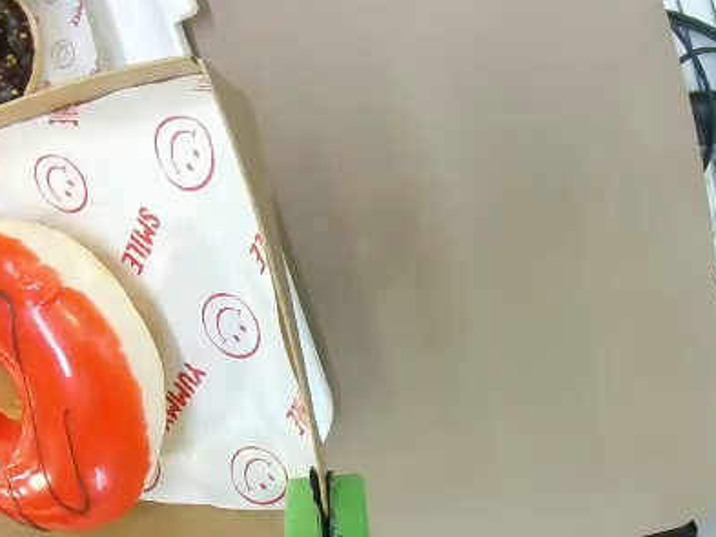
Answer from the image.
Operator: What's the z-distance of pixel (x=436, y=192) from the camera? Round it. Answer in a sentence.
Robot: In this image, the depth of pixel (x=436, y=192) is roughly 38 centimetres.
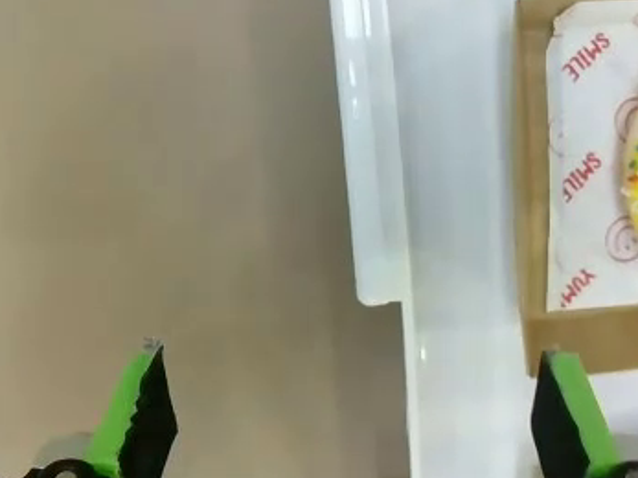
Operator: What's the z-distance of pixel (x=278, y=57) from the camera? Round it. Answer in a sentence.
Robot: In this image, the depth of pixel (x=278, y=57) is roughly 23 centimetres.
